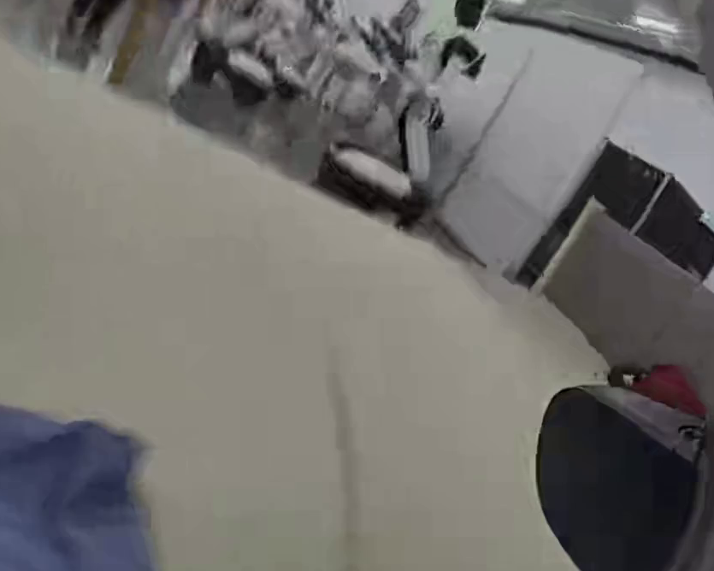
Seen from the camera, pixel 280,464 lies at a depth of 0.424 m.
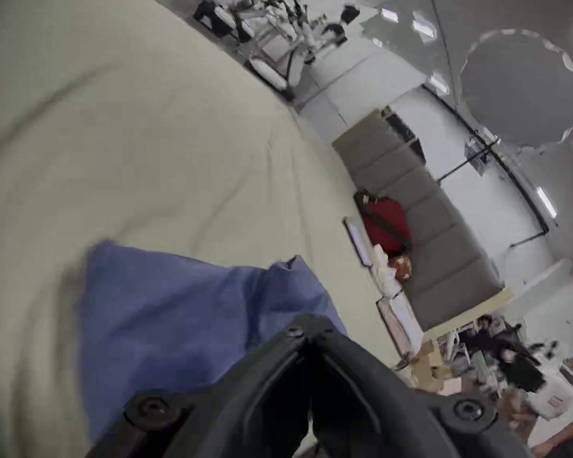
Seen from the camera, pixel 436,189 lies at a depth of 0.788 m.
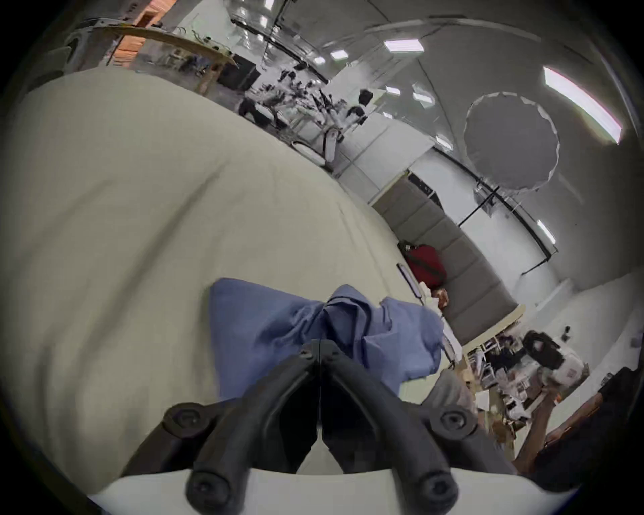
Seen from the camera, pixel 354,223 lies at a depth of 0.669 m.
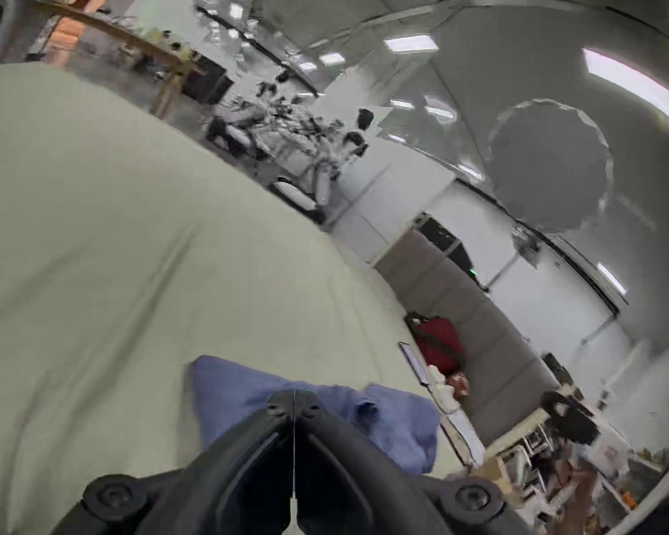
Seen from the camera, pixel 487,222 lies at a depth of 6.745 m.
